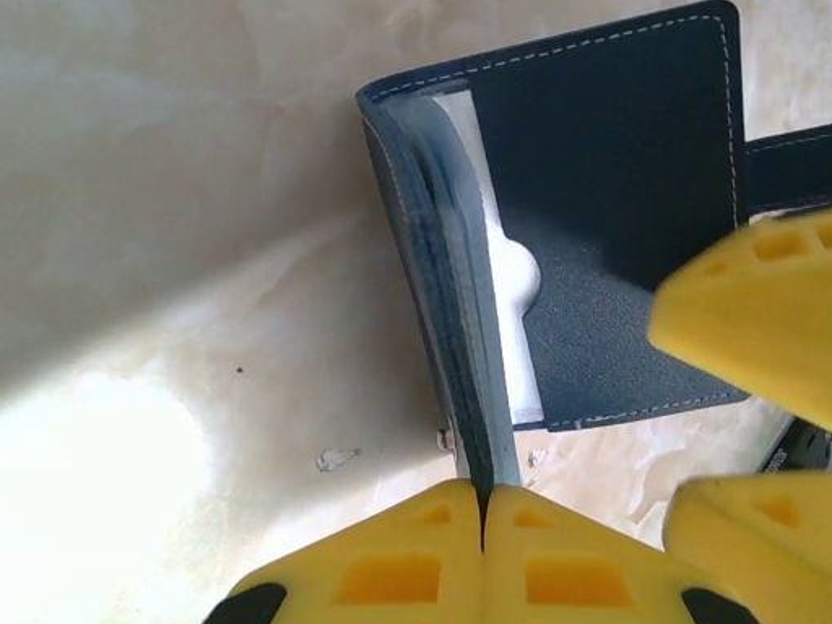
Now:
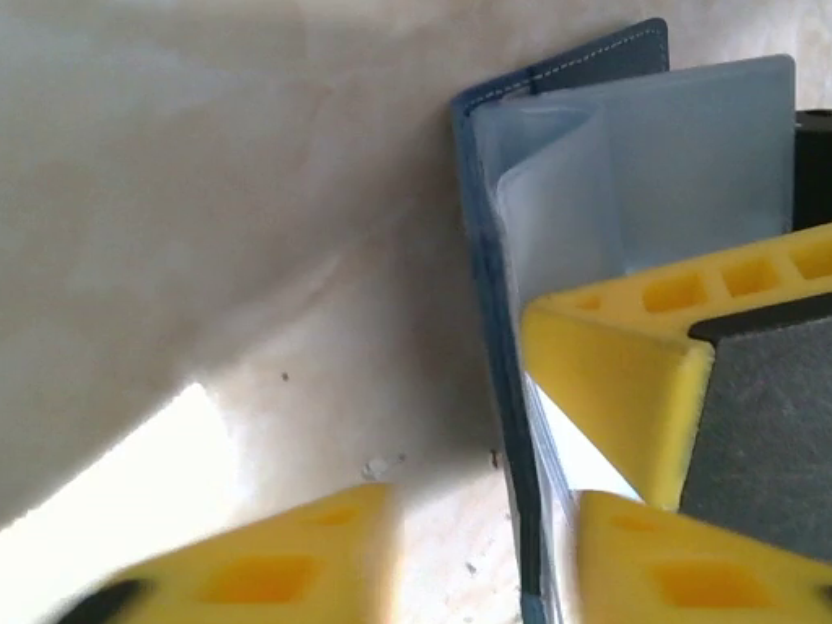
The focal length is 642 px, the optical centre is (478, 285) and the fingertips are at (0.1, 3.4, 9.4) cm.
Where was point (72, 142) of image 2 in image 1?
[38, 154]
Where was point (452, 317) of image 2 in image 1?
[406, 319]
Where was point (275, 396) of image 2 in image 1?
[231, 387]
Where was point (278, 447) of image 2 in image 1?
[235, 437]
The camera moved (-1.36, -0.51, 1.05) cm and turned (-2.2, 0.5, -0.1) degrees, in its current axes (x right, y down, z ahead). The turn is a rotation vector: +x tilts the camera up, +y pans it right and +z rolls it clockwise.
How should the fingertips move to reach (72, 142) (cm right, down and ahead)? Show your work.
In image 1: (38, 154)
Lens distortion: small
Without the rotation = (38, 154) rotated by (2.2, -0.5, 0.1) degrees = (26, 126)
Shift in x = 26 - 72 = -46 px
Pixels from centre = 26 - 478 = -452 px
Depth = (focal length × move right - pixels from centre × move ahead) / shift = (642 × (-1.36) - (-452) × 1.05) / (-46) = (-873.12 - (-474.6)) / (-46) = -398.52 / (-46) = 8.7 cm
Right of the camera = (x - centre x) × depth / focal length = (72 - 478) × 8.7 / 642 = -5.5 cm
Down from the camera = (y - centre y) × depth / focal length = (142 - 285) × 8.7 / 642 = -1.9 cm
From the fingertips = (right, down, depth) - fingertips = (-5.5, -1.9, 8.7) - (0.1, 3.4, 9.4) = (-5.6, -5.3, -0.7) cm
Between the fingers? no
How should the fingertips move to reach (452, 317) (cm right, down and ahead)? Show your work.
In image 1: (406, 319)
Lens distortion: small
Without the rotation = (406, 319) rotated by (2.2, -0.5, 0.1) degrees = (400, 294)
Shift in x = 400 - 452 = -52 px
Pixels from centre = 400 - 478 = -78 px
Depth = (focal length × move right - pixels from centre × move ahead) / shift = (642 × (-1.36) - (-78) × 1.05) / (-52) = (-873.12 - (-81.9)) / (-52) = -791.22 / (-52) = 15.2 cm
Right of the camera = (x - centre x) × depth / focal length = (452 - 478) × 15.2 / 642 = -0.6 cm
Down from the camera = (y - centre y) × depth / focal length = (317 - 285) × 15.2 / 642 = 0.8 cm
From the fingertips = (right, down, depth) - fingertips = (-0.6, 0.8, 15.2) - (0.1, 3.4, 9.4) = (-0.7, -2.6, 5.8) cm
Between the fingers? no
